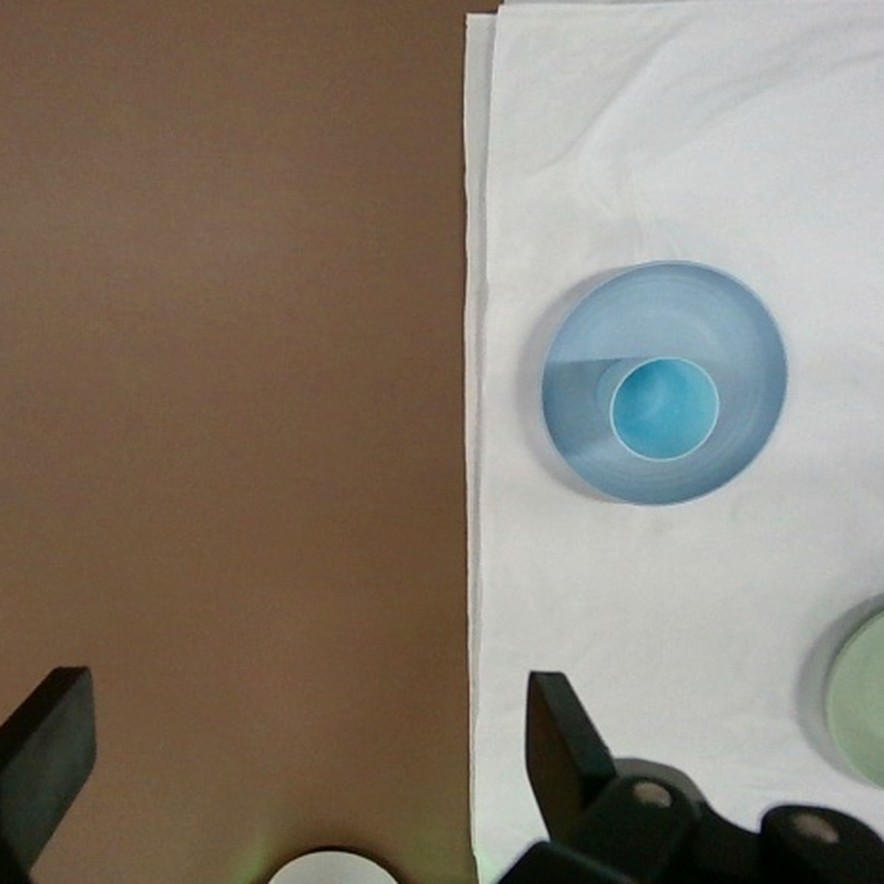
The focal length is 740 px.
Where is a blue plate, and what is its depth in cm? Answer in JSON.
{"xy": [689, 312], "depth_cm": 59.1}
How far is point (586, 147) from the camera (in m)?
0.572
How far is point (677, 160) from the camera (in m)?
0.572
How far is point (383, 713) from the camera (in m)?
0.670
